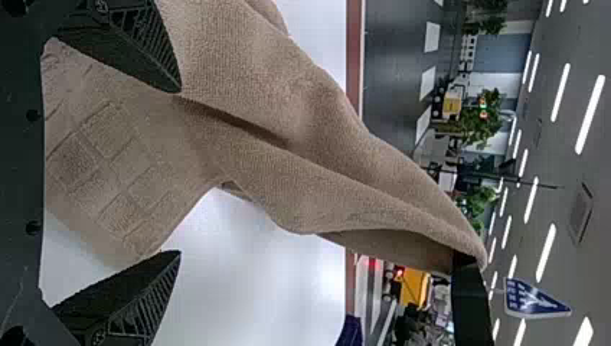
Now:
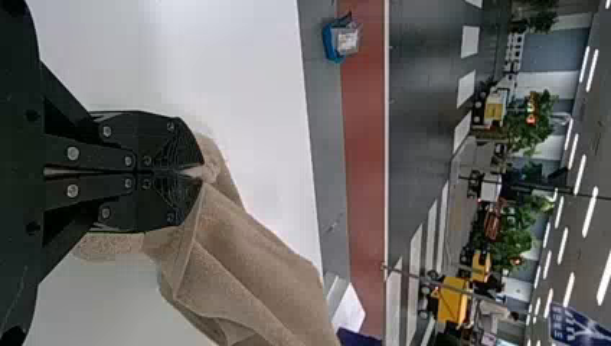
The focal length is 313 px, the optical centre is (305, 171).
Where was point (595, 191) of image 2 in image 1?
[536, 180]
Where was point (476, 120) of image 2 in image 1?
[435, 114]
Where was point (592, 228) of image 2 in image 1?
[533, 214]
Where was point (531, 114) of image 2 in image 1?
[483, 110]
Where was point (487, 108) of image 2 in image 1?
[445, 103]
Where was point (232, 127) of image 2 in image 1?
[295, 37]
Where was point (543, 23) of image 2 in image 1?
[494, 27]
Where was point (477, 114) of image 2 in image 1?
[436, 108]
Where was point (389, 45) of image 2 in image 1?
[365, 31]
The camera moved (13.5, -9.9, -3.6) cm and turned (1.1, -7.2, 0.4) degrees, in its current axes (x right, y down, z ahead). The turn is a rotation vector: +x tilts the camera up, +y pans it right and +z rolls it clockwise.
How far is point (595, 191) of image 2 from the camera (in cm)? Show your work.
Same point in image 1: (536, 180)
Lens distortion: small
Without the rotation = (536, 180) rotated by (-1.1, 7.2, -0.4) degrees = (604, 185)
Shift in x = 604 - 595 = 9 px, too small to triangulate
Depth ≈ 692.4 cm
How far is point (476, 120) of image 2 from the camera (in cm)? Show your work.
Same point in image 1: (435, 114)
Lens distortion: small
Without the rotation = (435, 114) rotated by (-1.1, 7.2, -0.4) degrees = (483, 116)
Shift in x = 483 - 476 = 7 px, too small to triangulate
Depth ≈ 796.4 cm
